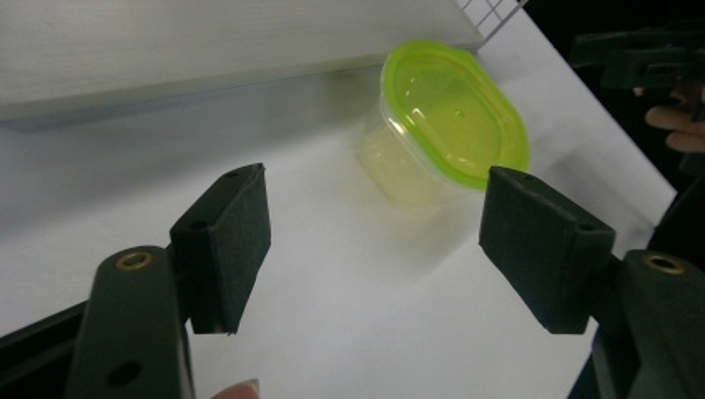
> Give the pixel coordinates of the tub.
(454, 112)
